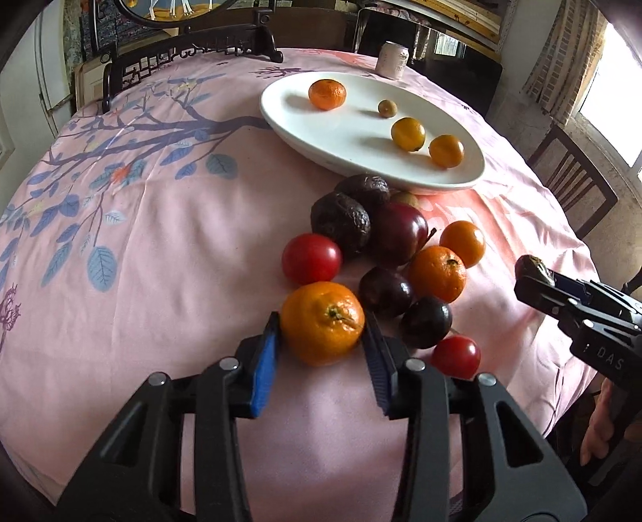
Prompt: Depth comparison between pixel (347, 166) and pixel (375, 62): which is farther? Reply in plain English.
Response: Farther: pixel (375, 62)

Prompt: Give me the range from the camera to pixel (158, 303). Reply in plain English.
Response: I'd say 11.9 cm.

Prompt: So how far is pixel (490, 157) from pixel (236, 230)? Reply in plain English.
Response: 35.8 cm

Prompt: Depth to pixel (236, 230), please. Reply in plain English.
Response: Somewhere near 15.5 cm.

